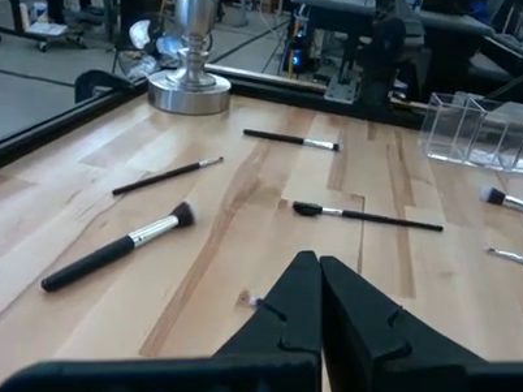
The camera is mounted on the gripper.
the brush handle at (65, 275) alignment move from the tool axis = 14.9 cm to the left, 8.0 cm down
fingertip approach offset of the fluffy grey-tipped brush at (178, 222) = 20.5 cm
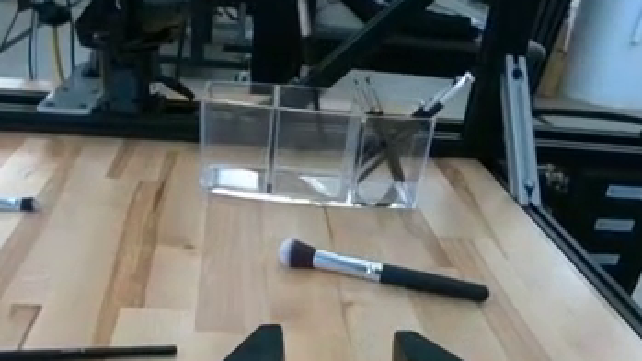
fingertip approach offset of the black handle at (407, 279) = 27.3 cm
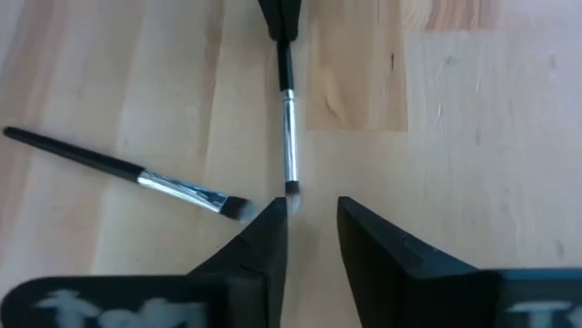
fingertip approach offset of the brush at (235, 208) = 0.9 cm
